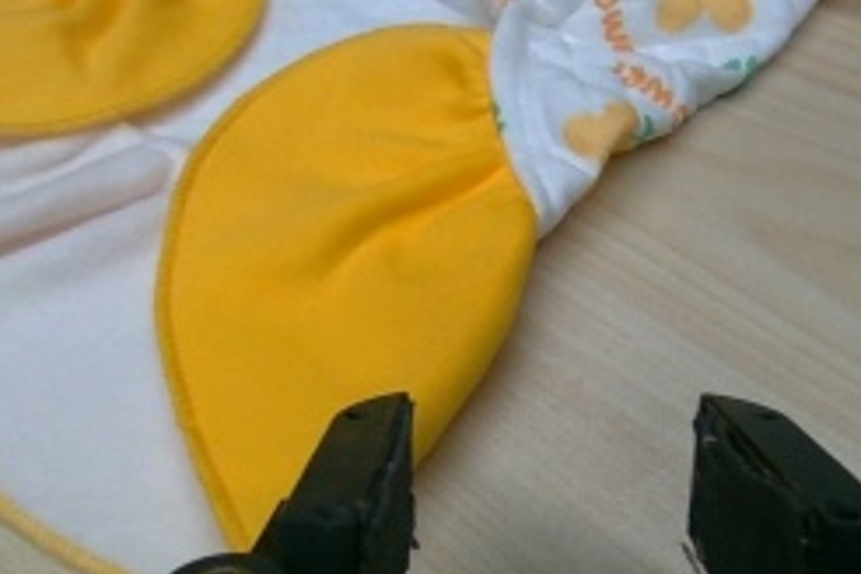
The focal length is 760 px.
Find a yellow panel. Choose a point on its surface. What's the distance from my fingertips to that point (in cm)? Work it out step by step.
Where the fingertips would meet: at (549, 449), depth ≈ 11.2 cm
Yellow panel: at (344, 232), depth ≈ 15.2 cm
Ahead = object depth - fingertip depth = 15.2 - 11.2 = 4.0 cm
Right of the fingertips ≈ -3.8 cm
Down from the fingertips ≈ -4.1 cm
Distance = sqrt(ahead^2 + right^2 + down^2) = sqrt(4.0^2 + (-3.8)^2 + (-4.1)^2) = 6.9 cm
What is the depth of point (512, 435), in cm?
13.9
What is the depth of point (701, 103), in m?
0.18
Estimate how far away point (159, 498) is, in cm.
13.5
